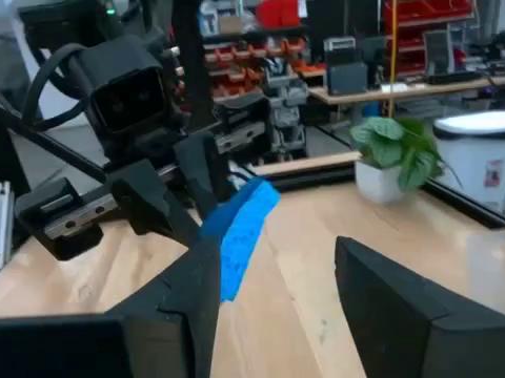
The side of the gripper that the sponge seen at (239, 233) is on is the left.
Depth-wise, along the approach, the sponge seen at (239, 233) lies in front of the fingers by 3.8 centimeters.
